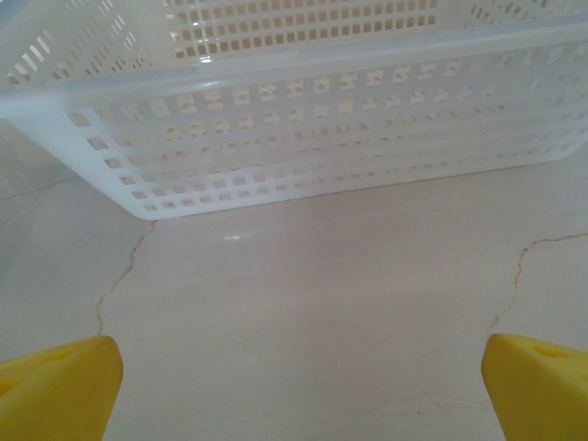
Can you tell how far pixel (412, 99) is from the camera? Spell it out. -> Fifteen centimetres
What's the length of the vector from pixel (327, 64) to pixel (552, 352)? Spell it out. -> Ten centimetres
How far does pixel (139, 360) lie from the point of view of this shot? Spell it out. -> Sixteen centimetres
